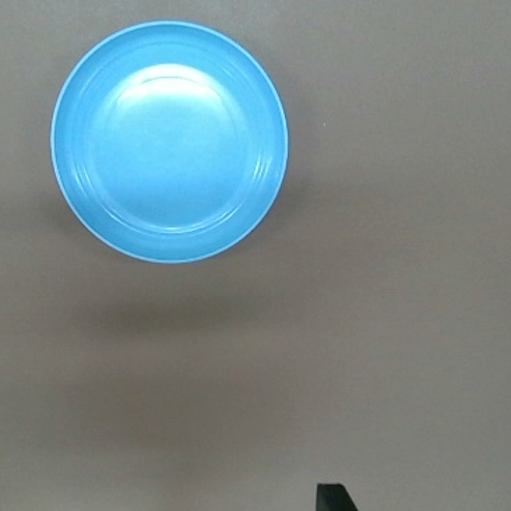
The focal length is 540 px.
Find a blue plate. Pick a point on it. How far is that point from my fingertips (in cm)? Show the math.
Where the fingertips would meet: pixel (158, 495), depth ~ 16.4 cm
Blue plate: pixel (171, 140), depth ~ 46.8 cm
Forward = object depth - fingertip depth = 46.8 - 16.4 = 30.4 cm
Right of the fingertips ~ -0.9 cm
Down from the fingertips ~ -19.2 cm
Distance = sqrt(forward**2 + right**2 + down**2) = sqrt(30.4**2 + (-0.9)**2 + (-19.2)**2) = 36.0 cm
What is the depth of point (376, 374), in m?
0.557
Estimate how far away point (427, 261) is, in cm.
51.7
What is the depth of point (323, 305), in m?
0.528
